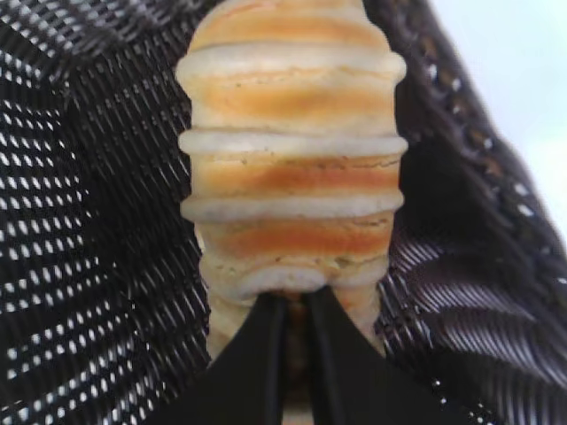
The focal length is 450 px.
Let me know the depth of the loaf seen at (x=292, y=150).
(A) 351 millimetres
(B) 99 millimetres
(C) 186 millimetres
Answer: (B)
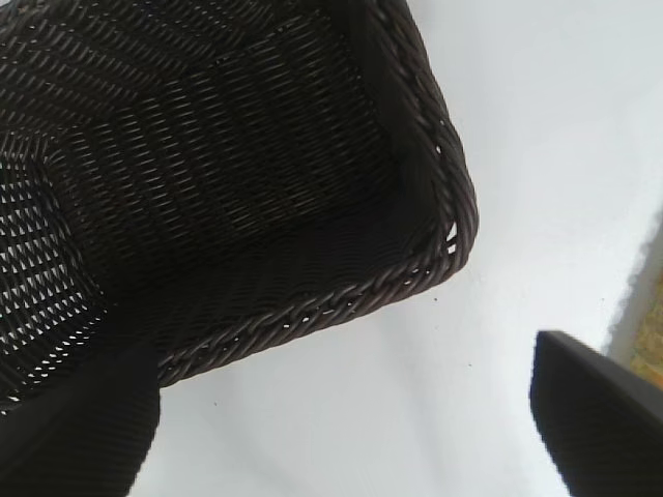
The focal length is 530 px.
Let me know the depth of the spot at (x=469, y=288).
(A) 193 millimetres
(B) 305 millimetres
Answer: (B)
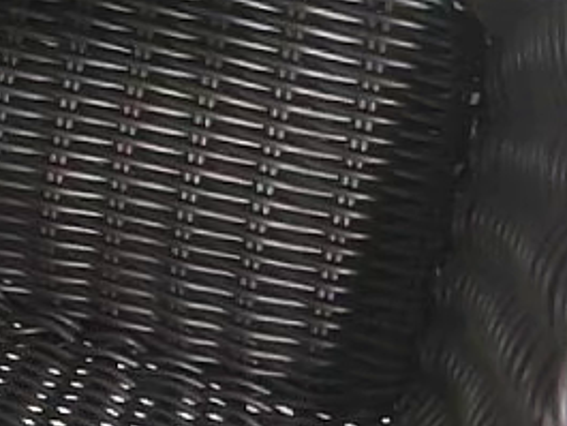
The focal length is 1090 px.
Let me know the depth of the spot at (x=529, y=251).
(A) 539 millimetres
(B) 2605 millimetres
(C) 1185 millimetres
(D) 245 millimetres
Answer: (D)
